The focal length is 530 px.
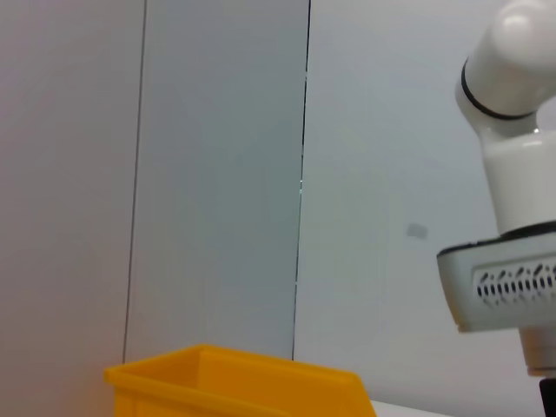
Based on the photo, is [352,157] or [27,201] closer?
[27,201]

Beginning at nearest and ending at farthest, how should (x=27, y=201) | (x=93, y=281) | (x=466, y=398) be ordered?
(x=27, y=201)
(x=93, y=281)
(x=466, y=398)

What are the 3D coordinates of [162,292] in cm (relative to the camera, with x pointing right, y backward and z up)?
(-12.1, -58.8, -9.1)

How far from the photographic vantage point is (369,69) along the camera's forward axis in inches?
34.36

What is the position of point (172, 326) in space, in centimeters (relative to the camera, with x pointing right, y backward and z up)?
(-11.4, -60.5, -13.2)

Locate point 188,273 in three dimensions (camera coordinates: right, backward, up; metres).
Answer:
(-0.100, -0.629, -0.074)

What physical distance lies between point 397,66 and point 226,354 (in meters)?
0.545

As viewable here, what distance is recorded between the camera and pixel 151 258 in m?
0.570

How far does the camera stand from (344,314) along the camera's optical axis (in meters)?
0.871

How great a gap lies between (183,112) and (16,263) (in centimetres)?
26.2

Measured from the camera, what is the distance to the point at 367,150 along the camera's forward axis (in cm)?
86.7

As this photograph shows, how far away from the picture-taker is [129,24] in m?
0.535

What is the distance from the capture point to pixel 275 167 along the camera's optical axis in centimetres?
82.4

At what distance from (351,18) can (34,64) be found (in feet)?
1.940

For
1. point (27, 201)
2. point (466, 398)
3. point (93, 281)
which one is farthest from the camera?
point (466, 398)

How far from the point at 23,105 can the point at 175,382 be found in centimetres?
29.6

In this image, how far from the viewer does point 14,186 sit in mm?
426

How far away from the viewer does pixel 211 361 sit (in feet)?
1.856

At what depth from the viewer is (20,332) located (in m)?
0.436

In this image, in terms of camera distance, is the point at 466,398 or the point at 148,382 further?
the point at 466,398

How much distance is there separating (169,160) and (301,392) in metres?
0.284

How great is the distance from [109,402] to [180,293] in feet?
0.464

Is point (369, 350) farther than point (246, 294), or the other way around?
point (369, 350)
